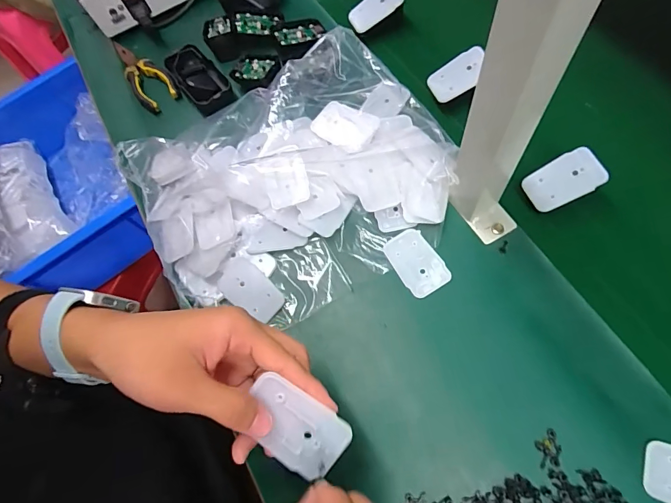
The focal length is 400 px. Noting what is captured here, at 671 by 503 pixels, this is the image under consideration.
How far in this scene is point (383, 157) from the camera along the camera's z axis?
431 millimetres

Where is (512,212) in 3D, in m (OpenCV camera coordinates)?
(0.183, -0.041, 0.414)

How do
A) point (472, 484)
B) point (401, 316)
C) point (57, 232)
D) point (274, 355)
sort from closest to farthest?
point (274, 355)
point (472, 484)
point (401, 316)
point (57, 232)

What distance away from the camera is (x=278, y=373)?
25.4cm

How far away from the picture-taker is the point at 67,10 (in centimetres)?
62.5

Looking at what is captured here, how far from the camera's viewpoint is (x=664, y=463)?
0.319 meters

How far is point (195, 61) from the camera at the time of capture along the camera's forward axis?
1.765ft

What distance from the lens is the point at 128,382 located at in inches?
9.16

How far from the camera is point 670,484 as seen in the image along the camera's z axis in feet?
1.027

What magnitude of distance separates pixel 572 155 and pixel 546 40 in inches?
7.97

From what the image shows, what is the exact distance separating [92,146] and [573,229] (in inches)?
34.81

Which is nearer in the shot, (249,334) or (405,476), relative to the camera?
(249,334)

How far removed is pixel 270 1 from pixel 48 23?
39.65 inches

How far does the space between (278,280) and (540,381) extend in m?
0.262

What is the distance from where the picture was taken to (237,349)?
25.3cm

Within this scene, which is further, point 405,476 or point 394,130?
point 394,130

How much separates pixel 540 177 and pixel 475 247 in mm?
95

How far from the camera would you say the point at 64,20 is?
639 millimetres

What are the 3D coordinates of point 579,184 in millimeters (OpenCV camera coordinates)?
(238, -66, 391)

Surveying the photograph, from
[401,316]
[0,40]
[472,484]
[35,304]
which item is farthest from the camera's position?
[0,40]

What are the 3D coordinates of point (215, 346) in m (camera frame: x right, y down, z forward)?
(-0.074, 0.059, 0.249)

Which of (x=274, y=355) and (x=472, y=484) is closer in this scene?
(x=274, y=355)

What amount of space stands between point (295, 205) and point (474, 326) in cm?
21.5
